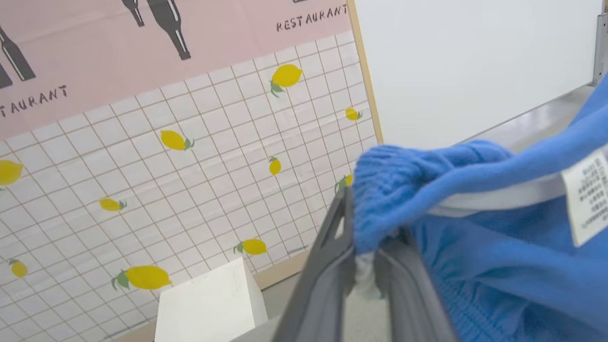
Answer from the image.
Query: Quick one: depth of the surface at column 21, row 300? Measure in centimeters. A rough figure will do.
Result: 81
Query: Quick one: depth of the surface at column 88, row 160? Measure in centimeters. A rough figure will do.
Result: 74
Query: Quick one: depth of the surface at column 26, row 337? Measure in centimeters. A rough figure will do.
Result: 85
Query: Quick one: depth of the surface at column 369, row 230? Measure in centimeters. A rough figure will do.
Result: 8
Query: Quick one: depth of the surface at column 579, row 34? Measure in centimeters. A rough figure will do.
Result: 121
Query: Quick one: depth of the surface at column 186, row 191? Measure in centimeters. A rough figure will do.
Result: 82
